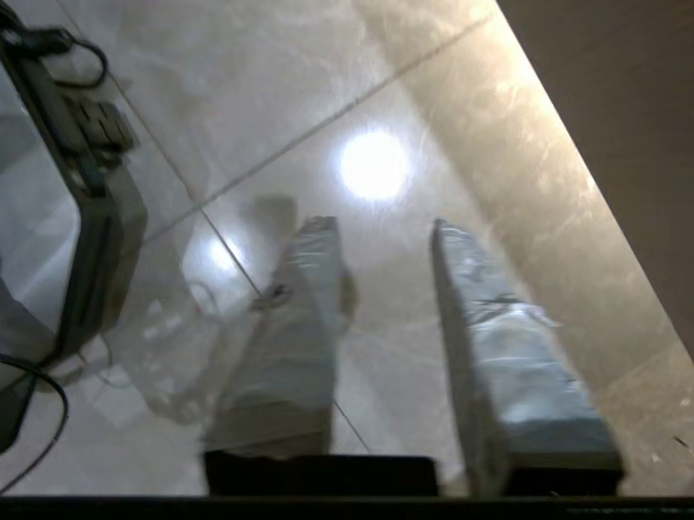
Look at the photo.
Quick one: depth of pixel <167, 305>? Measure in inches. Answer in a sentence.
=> The camera is separated from pixel <167, 305> by 26.4 in.
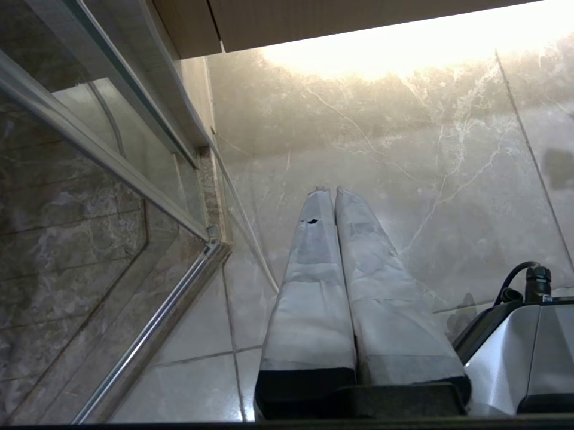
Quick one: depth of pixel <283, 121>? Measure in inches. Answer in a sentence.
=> The camera is separated from pixel <283, 121> by 28.2 in.
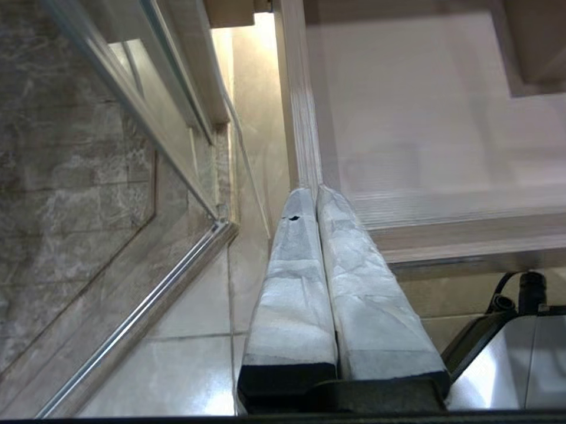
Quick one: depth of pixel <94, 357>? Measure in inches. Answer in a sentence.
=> The camera is separated from pixel <94, 357> by 20.6 in.
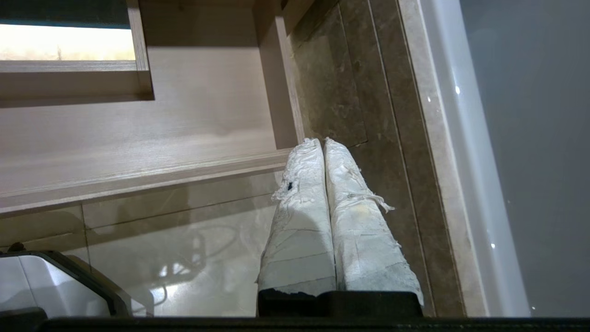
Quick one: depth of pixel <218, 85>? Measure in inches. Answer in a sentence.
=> The camera is separated from pixel <218, 85> by 26.2 in.
